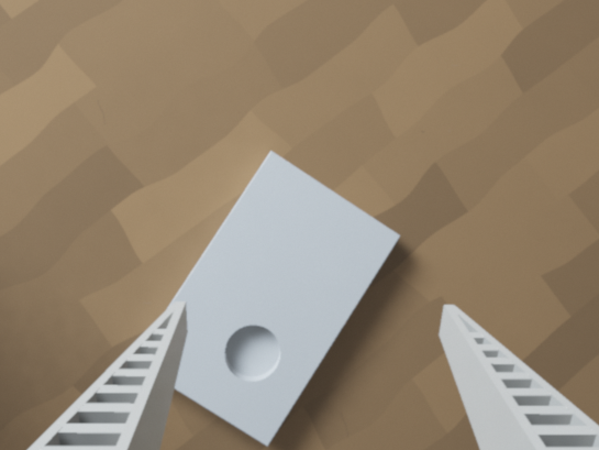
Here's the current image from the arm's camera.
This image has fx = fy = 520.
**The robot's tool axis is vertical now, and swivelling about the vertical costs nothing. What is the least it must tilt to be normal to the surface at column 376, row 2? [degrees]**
0 deg

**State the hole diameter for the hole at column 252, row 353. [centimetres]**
2.7cm

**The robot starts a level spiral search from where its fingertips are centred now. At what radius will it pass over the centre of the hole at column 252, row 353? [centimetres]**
4.2cm

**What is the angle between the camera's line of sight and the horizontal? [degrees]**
85 deg

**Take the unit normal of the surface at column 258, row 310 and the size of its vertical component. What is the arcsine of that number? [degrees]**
90 deg

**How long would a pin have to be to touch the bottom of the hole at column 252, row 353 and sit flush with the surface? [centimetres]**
0.7cm

